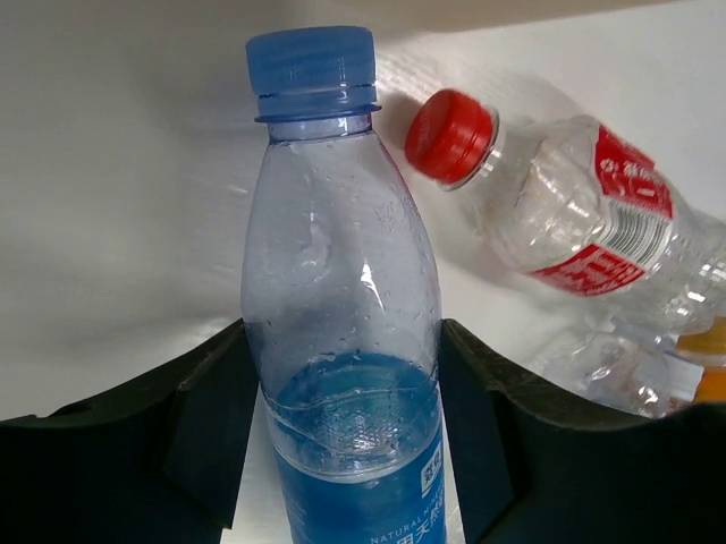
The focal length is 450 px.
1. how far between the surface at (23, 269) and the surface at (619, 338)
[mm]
approximately 298mm
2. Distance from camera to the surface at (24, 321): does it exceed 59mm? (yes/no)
yes
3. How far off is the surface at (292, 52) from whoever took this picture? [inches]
approximately 4.0in
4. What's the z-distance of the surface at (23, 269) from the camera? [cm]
approximately 12.7cm
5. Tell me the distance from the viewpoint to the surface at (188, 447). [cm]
approximately 8.4cm
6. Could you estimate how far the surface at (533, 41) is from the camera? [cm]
approximately 17.9cm
